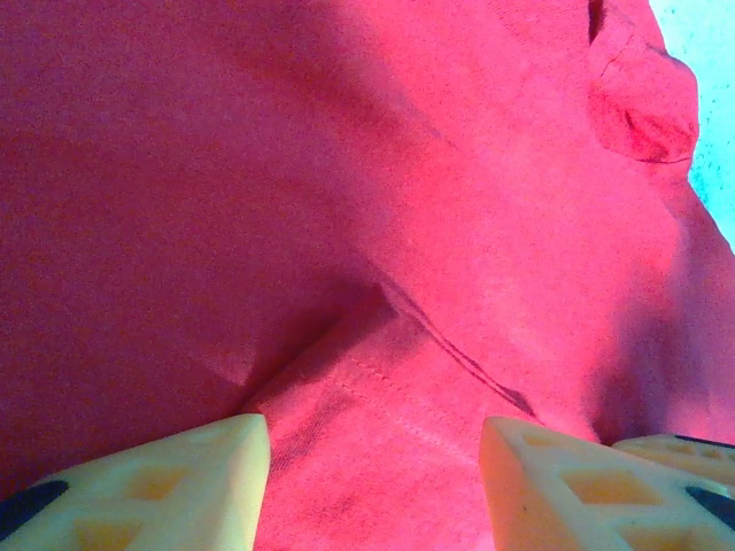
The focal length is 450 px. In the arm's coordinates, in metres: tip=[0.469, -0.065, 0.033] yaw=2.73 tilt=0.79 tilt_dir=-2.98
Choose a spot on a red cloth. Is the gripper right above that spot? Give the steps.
Red cloth: at (223, 167)
Where the gripper would land: (334, 418)
Gap right in the picture: about -0.023 m
Gap up in the picture: about 0.055 m
Picture right, in the arm's axes = (cos(yaw), sin(yaw)) = (cos(2.73), sin(2.73)) = (-0.916, 0.400)
Picture up, in the arm's axes = (-sin(yaw), cos(yaw)) = (-0.400, -0.916)
Move = gap right * picture right + gap up * picture up = -0.023 * (-0.916, 0.400) + 0.055 * (-0.400, -0.916) = (-0.001, -0.060) m
New position = tip + move = (0.469, -0.065) + (-0.001, -0.060) = (0.468, -0.125) m
Distance to move = sqrt((-0.001)^2 + (-0.060)^2) = 0.060 m
Lined up (within 0.02 m)? 0.060 >= 0.02, so no
